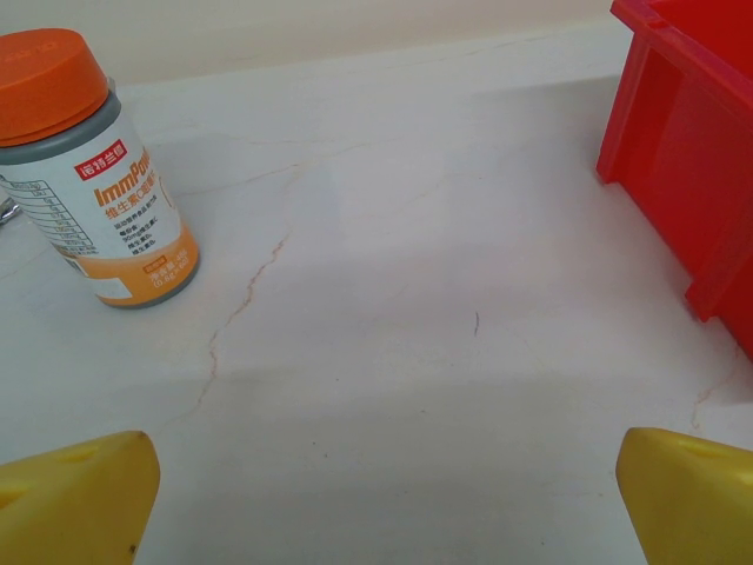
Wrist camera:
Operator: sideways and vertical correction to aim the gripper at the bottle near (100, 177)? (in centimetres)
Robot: 10.7 centimetres left, 3.2 centimetres up
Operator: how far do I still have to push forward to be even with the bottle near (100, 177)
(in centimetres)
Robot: 10.4 centimetres
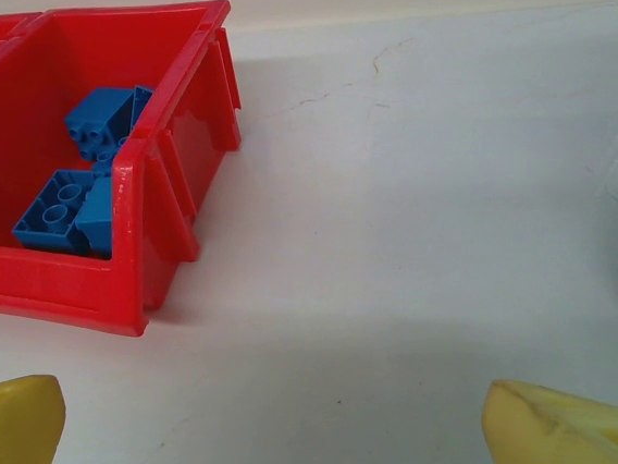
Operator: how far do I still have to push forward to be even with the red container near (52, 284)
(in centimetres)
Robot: 7.1 centimetres
